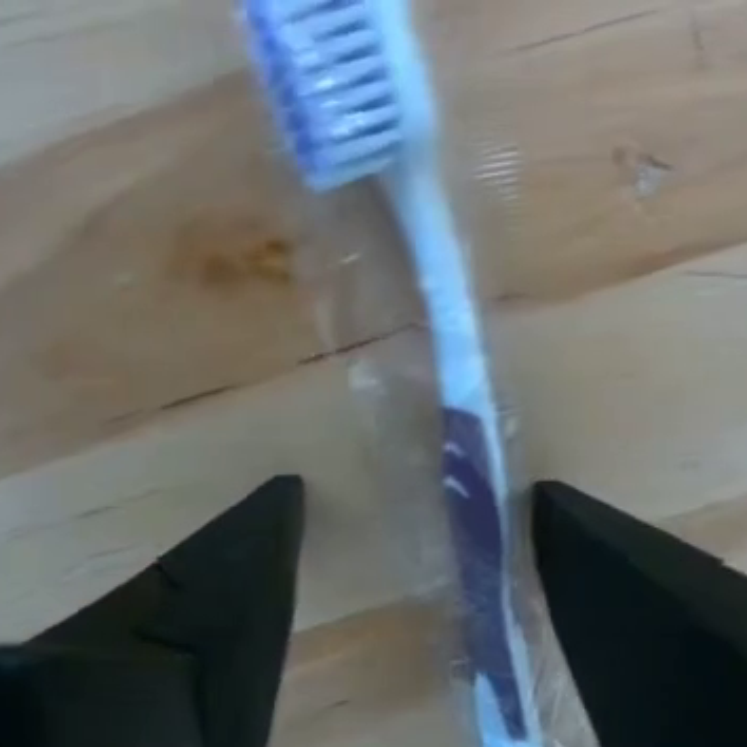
**The single blue-and-white toothbrush near (x=463, y=380), left or right of the fingertips, and how much? Give it in inches.**
Right by 0.2 inches

**what is distance of the single blue-and-white toothbrush near (x=463, y=380) to the camera
Give it in inches.**
Around 3.8 inches

